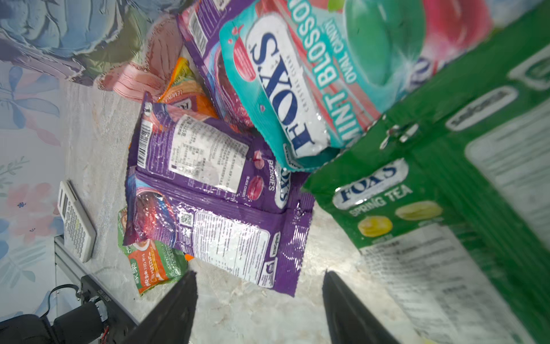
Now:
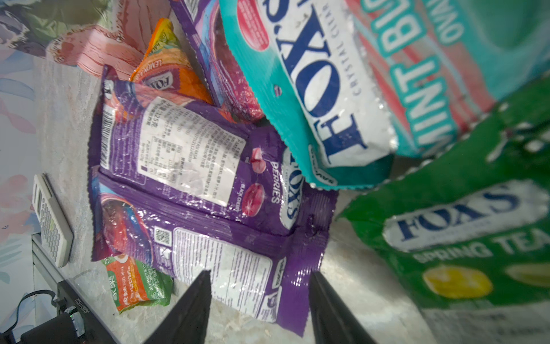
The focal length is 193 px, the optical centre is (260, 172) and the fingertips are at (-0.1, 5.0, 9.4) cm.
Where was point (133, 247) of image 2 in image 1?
[160, 230]
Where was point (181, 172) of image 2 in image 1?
[203, 168]
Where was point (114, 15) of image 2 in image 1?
[144, 54]
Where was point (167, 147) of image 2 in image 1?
[192, 150]
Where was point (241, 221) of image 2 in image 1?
[247, 204]
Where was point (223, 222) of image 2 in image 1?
[233, 205]
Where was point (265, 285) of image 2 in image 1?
[265, 254]
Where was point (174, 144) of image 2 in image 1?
[197, 148]
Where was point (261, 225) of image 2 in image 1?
[261, 206]
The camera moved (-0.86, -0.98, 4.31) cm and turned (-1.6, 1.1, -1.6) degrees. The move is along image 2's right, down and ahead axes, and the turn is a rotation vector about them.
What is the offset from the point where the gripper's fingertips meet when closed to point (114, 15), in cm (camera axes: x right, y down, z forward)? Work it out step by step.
In image 1: (144, 54)
Lens distortion: small
Corrected for the turn = (144, 54) rotated by (1.6, -1.1, 1.6) degrees = (140, 42)
Shift in y = 42 − 15 = 27 px
Pixels from centre = 42 − 172 = -130 px
Depth = (focal length × move down − pixels from centre × move ahead) / shift = (193 × (-0.98) − (-130) × 4.31) / 27 = (-189.14 − (-560.3)) / 27 = 371.16 / 27 = 13.7 cm
Right of the camera ≈ -10.3 cm
Down from the camera ≈ -10.5 cm
Offset = (right, down, depth) − fingertips = (-10.3, -10.5, 13.7) − (-0.1, 5.0, 9.4) = (-10.2, -15.5, 4.3) cm
Between the fingers? no
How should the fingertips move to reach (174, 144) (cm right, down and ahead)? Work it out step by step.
In image 1: (197, 148)
Lens distortion: small, but non-square pixels can throw off triangulation
Depth by eye ≈ 10.4 cm
Right of the camera = (x − centre x) × depth / focal length = (174 − 260) × 10.4 / 193 = -4.6 cm
Down from the camera = (y − centre y) × depth / focal length = (144 − 172) × 10.4 / 193 = -1.5 cm
Offset = (right, down, depth) − fingertips = (-4.6, -1.5, 10.4) − (-0.1, 5.0, 9.4) = (-4.5, -6.5, 1.0) cm
Between the fingers? no
